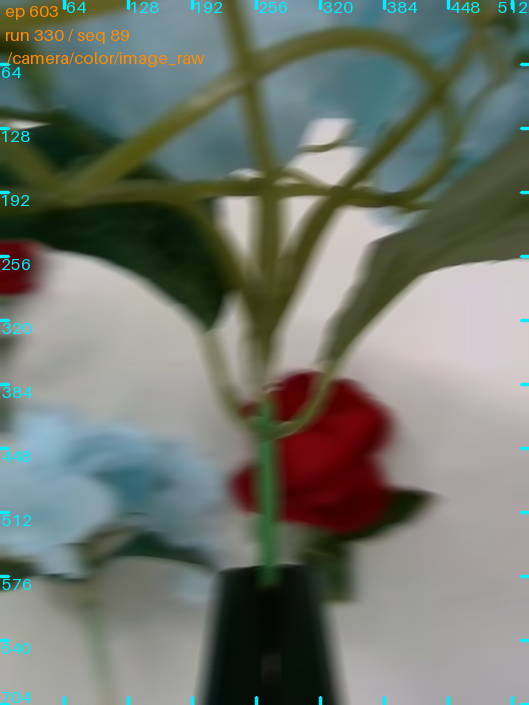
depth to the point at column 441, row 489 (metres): 0.25
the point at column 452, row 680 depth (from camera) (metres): 0.23
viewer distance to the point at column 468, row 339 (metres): 0.26
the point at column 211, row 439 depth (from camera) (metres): 0.30
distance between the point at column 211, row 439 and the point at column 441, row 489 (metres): 0.14
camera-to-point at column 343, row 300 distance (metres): 0.28
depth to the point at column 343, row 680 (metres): 0.25
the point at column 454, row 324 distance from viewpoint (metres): 0.26
